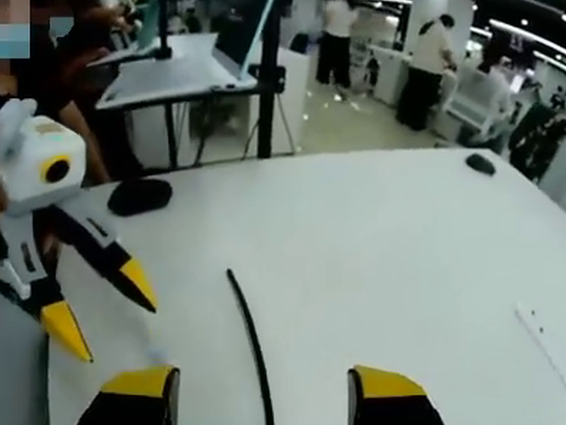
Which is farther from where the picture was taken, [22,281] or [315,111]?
[315,111]

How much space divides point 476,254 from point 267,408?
0.407 m

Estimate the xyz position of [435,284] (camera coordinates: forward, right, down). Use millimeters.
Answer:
(366, 210, 95)

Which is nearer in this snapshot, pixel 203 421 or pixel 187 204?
pixel 203 421

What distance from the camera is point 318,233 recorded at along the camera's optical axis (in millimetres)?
422

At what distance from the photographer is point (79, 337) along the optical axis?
0.548 ft

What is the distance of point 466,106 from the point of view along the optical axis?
2.406 metres

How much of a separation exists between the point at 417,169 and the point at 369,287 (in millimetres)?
402

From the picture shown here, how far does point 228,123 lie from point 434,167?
1865mm

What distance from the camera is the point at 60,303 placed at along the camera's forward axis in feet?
0.549

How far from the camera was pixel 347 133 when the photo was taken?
9.543 feet

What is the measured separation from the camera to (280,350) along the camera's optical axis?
273 mm

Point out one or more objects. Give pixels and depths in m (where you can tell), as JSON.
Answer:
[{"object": "white table", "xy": [397, 240], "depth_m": 0.429}, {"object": "black cable", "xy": [247, 320]}]

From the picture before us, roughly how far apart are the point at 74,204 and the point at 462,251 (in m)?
0.524

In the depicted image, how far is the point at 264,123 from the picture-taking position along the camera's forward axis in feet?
2.251

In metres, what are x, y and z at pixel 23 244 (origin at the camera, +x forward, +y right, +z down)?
(0.163, -0.193, 0.022)

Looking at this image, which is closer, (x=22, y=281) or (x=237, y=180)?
(x=22, y=281)

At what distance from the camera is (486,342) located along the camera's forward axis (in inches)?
11.49
